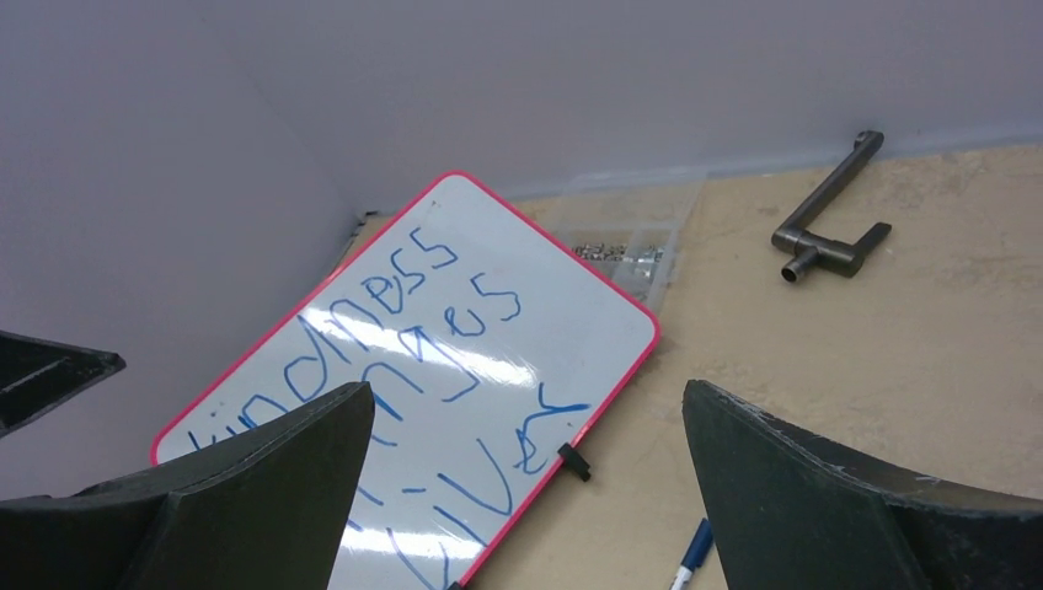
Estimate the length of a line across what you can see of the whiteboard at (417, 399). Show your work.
True span: about 29.6 cm
Edges: (299, 306), (536, 493)
Apparent span = sqrt((536 - 299)^2 + (493 - 306)^2) = 302 px
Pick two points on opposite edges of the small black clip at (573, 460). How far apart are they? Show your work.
True span: about 3.8 cm
Edges: (560, 447), (590, 477)
Apparent span = sqrt((590 - 560)^2 + (477 - 447)^2) = 42 px
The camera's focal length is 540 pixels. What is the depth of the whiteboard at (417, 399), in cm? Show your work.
Distance = focal length * true span / apparent span = 540 * 29.6 / 302 = 52.9 cm
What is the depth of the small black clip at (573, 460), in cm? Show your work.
Distance = focal length * true span / apparent span = 540 * 3.8 / 42 = 48.9 cm
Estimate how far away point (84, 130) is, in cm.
67.7
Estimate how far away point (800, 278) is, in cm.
54.0
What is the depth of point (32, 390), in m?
0.332
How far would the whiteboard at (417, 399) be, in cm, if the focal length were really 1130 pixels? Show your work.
Distance = focal length * true span / apparent span = 1130 * 29.6 / 302 = 110.8 cm
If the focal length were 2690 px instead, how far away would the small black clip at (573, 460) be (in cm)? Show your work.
Distance = focal length * true span / apparent span = 2690 * 3.8 / 42 = 243.4 cm
